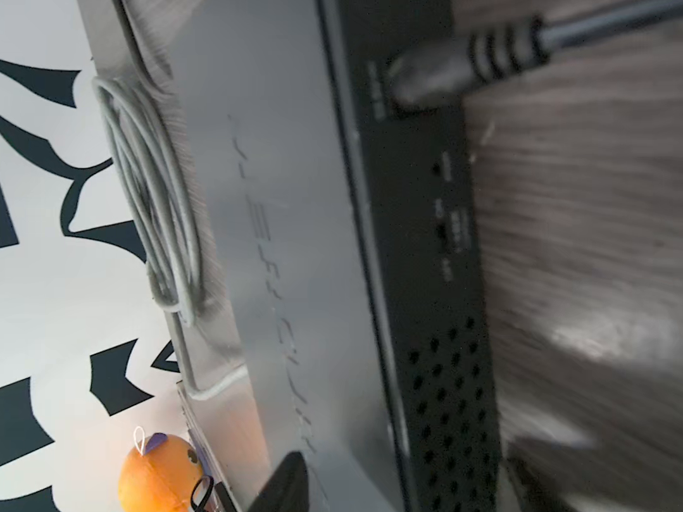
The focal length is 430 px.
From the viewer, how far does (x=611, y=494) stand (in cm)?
7.1

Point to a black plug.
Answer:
[441,72]

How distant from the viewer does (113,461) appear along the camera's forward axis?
2.350 ft

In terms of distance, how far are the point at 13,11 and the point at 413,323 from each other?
658mm

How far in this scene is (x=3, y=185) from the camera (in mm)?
572

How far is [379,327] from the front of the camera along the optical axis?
75 mm

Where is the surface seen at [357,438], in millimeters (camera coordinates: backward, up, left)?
(-94, -36, -4)

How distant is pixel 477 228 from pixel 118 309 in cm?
68.1

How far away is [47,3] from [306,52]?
0.635m

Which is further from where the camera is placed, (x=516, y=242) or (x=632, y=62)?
(x=516, y=242)

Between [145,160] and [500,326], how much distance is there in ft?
0.961

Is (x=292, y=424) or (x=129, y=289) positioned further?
(x=129, y=289)

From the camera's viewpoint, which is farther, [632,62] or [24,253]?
[24,253]

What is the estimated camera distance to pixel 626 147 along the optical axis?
0.053 metres

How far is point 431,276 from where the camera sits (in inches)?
2.98

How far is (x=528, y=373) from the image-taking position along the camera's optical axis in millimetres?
80

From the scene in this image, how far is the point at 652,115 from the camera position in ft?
0.161

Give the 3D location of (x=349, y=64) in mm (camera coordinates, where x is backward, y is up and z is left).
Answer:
(-63, 27, -1)
